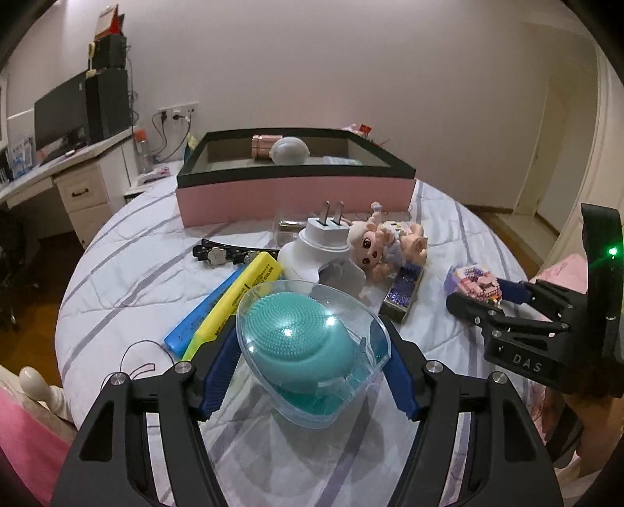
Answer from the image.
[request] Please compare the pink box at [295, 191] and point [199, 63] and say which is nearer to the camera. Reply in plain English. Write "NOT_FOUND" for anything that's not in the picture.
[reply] Should be the pink box at [295, 191].
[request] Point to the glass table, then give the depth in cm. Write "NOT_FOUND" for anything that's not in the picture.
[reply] NOT_FOUND
